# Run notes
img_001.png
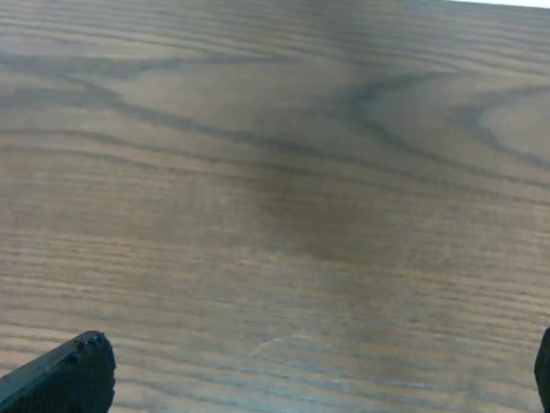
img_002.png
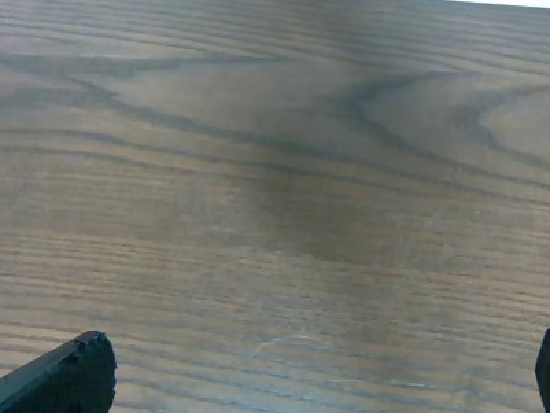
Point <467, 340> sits 26.8 centimetres from the camera.
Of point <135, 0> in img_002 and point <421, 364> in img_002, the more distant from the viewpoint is point <135, 0> in img_002.
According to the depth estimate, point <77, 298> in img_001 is 30.1 centimetres from the camera.
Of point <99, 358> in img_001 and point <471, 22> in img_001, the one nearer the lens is point <99, 358> in img_001.
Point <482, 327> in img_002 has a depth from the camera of 26.9 centimetres.
